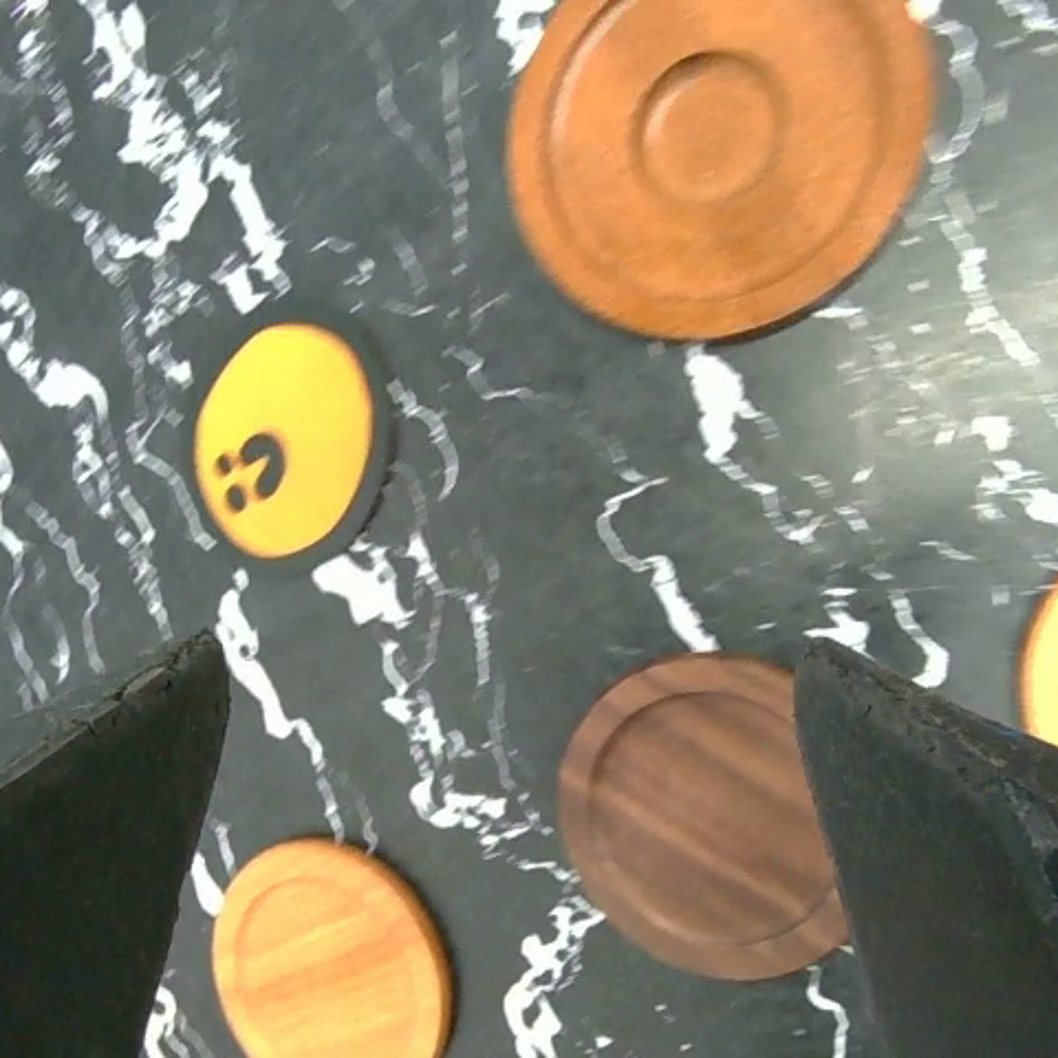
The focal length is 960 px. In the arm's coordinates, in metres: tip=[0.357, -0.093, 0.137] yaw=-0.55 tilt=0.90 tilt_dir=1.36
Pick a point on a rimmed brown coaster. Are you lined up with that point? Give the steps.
Rimmed brown coaster: pixel (686, 799)
Spot straight below the gripper: (685, 584)
Gap right in the image ≈ 0.002 m
Gap up in the image ≈ -0.057 m
Image right, in the arm's axes = (cos(yaw), sin(yaw)) = (cos(-0.55), sin(-0.55)) = (0.853, -0.523)
Image up, in the arm's axes = (-sin(yaw), cos(yaw)) = (0.523, 0.853)
Move = gap right × image right + gap up × image up = 0.002 × (0.853, -0.523) + (-0.057) × (0.523, 0.853) = (-0.028, -0.050) m
Target = tip + move = (0.357, -0.093) + (-0.028, -0.050) = (0.329, -0.143) m
Length of the move = √((-0.028)² + (-0.050)²) = 0.057 m
Lined up (within 0.02 m)? 0.057 ≥ 0.02, so no
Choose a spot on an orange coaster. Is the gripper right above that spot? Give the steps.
Orange coaster: pixel (329, 959)
Spot straight below the gripper: (685, 584)
Gap right in the image ≈ -0.114 m
Gap up in the image ≈ -0.126 m
Image right, in the arm's axes = (cos(yaw), sin(yaw)) = (cos(-0.55), sin(-0.55)) = (0.853, -0.523)
Image up, in the arm's axes = (-sin(yaw), cos(yaw)) = (0.523, 0.853)
Move = gap right × image right + gap up × image up = -0.114 × (0.853, -0.523) + (-0.126) × (0.523, 0.853) = (-0.163, -0.048) m
Target = tip + move = (0.357, -0.093) + (-0.163, -0.048) = (0.194, -0.141) m
Length of the move = √((-0.163)² + (-0.048)²) = 0.170 m
Lined up (within 0.02 m)? 0.170 ≥ 0.02, so no
